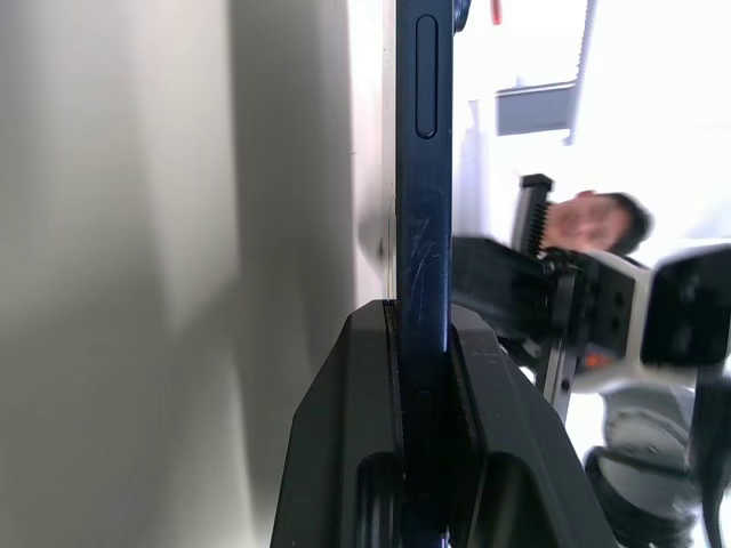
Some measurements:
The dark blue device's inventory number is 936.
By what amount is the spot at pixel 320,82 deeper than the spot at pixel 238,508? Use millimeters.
41 millimeters

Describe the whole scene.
Black gripper jaws hold a thin, dark blue device edge-on, with a smooth grey surface filling the left side. On the right, a blurry person with dark hair appears sideways behind black mechanical equipment. The background there is very bright.

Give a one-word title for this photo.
Grip

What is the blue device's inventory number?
It is 936.

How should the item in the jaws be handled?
Hold it gently but securely by its edges, so the flat faces aren't scratched or pressed hard.

